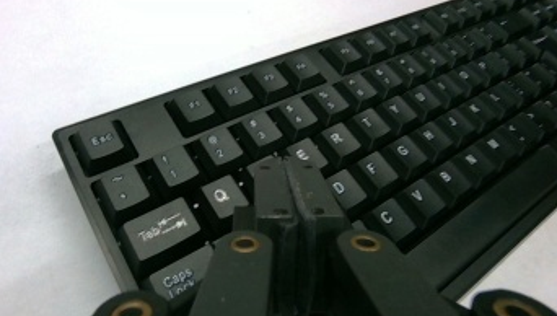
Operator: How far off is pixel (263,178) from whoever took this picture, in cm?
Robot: about 9.5 centimetres
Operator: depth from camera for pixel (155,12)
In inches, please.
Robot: about 7.9 inches
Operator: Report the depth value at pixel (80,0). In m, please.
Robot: about 0.192 metres
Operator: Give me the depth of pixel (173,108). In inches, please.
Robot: about 5.6 inches
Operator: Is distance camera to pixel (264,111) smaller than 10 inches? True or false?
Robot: true
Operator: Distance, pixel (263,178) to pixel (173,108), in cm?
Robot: about 6.5 centimetres
